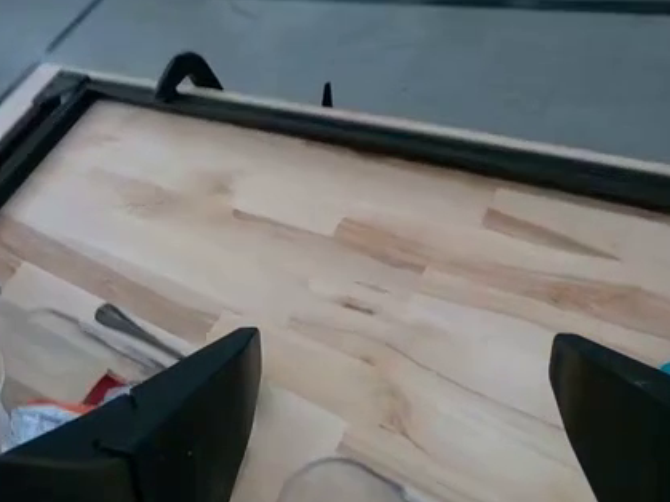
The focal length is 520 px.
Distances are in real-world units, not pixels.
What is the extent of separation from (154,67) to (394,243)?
2392 mm

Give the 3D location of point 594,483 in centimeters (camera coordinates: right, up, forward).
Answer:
(4.5, -4.0, 8.6)

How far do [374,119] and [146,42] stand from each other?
99.21 inches

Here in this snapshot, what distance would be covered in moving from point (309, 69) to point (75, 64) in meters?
1.410

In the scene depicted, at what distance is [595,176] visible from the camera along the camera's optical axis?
385 mm

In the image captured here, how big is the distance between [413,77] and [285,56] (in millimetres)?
614

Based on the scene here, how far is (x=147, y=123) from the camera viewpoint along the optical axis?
63.6cm

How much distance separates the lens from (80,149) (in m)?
0.654

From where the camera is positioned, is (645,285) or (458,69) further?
(458,69)

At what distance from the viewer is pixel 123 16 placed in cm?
288.4

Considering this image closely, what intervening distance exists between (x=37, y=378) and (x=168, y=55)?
233.0 centimetres

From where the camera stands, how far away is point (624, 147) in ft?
4.647

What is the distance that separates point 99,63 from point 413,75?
5.575 feet

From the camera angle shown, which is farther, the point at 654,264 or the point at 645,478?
the point at 654,264

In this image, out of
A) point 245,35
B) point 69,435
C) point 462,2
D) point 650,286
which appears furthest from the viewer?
point 245,35

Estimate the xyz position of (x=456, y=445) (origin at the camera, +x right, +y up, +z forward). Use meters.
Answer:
(0.078, -0.125, 0.327)

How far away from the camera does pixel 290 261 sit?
1.488 feet

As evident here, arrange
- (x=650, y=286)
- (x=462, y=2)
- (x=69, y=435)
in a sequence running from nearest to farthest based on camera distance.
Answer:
(x=69, y=435), (x=650, y=286), (x=462, y=2)

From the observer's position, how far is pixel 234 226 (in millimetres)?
498

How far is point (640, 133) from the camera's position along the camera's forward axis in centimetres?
142.7

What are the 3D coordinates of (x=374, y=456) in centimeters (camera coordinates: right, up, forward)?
(2.7, -13.7, 34.1)

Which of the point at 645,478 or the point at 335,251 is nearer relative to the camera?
the point at 645,478

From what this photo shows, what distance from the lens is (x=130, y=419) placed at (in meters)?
0.066
